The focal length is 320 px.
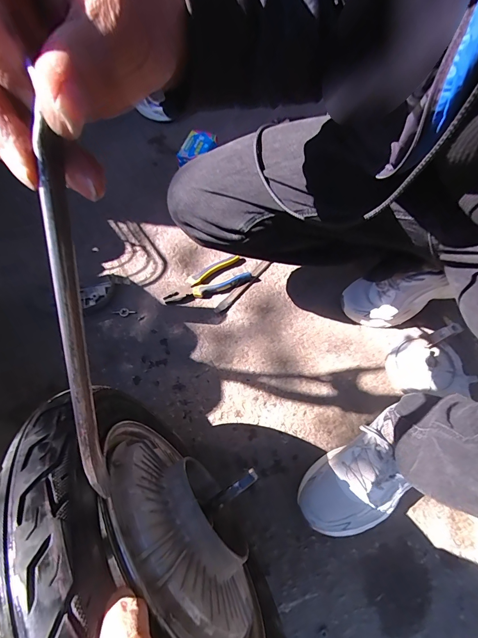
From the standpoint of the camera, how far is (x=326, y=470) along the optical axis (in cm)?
46.9

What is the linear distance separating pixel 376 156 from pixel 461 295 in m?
0.192

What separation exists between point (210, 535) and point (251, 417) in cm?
29.1

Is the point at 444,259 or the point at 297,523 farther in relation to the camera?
the point at 297,523

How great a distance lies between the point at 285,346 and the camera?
63.3 centimetres

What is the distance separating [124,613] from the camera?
168 millimetres

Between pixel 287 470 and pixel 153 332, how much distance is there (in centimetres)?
36.2

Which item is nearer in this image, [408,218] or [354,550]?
[408,218]

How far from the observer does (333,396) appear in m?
0.587

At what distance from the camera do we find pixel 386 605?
0.440 meters

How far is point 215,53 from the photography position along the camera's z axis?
0.224 meters

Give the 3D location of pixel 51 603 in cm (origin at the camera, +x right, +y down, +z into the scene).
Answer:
(-9.8, 14.9, 15.8)

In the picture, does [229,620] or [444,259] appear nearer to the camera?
[229,620]

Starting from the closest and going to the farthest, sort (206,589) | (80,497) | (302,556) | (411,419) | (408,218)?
(80,497) → (206,589) → (408,218) → (411,419) → (302,556)

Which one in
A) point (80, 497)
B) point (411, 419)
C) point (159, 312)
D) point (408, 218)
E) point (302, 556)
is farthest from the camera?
point (159, 312)

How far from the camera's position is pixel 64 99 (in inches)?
4.87

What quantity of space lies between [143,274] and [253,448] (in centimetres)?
43.4

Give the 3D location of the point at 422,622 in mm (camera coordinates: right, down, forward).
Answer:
(261, 431, 434)

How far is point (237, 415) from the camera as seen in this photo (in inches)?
22.41

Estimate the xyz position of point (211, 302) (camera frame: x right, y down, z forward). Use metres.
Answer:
(-0.059, -0.033, 0.678)

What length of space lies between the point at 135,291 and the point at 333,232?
0.430 metres

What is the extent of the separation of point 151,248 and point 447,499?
690mm

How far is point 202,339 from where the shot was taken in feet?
2.093
